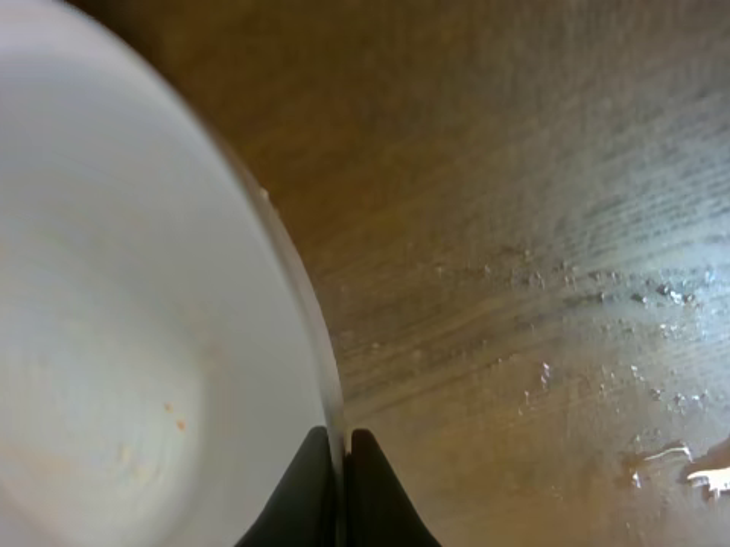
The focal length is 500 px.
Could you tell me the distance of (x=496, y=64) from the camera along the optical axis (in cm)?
12.7

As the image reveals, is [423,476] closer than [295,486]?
No

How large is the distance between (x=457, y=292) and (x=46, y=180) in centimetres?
11.5

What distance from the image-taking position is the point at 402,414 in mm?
182

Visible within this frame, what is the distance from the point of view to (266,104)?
0.133m

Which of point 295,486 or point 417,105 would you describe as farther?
point 417,105

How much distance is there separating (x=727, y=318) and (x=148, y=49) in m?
0.188

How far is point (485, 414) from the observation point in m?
0.180

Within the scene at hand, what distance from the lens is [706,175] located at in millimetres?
138

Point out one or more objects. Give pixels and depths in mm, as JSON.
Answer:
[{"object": "plate", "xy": [57, 304], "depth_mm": 107}]

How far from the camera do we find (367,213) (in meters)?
0.147

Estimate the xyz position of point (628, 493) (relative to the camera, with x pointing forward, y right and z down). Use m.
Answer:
(0.195, 0.102, 0.085)

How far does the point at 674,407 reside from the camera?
0.175m

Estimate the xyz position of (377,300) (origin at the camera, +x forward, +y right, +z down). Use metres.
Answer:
(0.160, 0.004, 0.009)

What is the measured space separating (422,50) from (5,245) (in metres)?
0.111

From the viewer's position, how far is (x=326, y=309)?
16.3 centimetres

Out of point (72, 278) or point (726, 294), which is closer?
point (72, 278)

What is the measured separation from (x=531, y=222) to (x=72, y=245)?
0.120 metres
